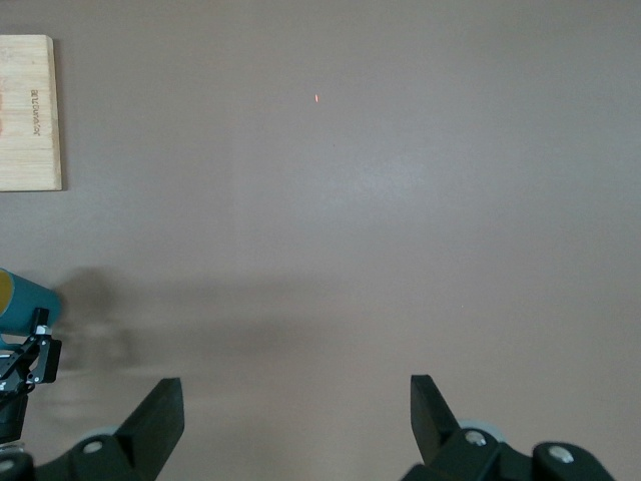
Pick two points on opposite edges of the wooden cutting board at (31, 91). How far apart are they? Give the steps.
Physical size ≈ 23.6 cm
Opposite edges: (31, 35), (31, 189)
Apparent size = 189 − 35 = 154 px
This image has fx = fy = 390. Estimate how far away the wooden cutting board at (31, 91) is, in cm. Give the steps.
Distance = focal length × physical size ÷ apparent size = 390 × 23.6 ÷ 154 = 59.8 cm
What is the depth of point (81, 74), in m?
0.609
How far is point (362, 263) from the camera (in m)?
0.632
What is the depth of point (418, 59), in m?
0.611
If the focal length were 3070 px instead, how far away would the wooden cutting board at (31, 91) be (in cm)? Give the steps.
Distance = focal length × physical size ÷ apparent size = 3070 × 23.6 ÷ 154 = 470.5 cm
